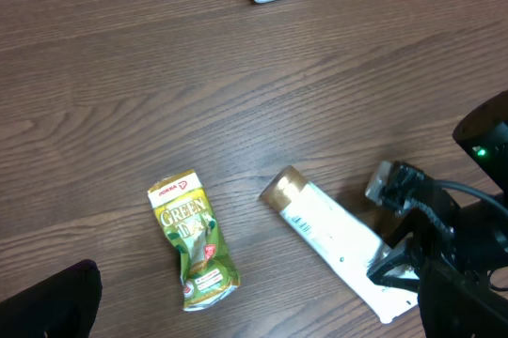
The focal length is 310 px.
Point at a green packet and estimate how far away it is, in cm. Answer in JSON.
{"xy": [182, 207], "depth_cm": 30.2}
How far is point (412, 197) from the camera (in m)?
0.271
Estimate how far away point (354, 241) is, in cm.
31.5
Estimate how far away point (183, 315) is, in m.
0.329
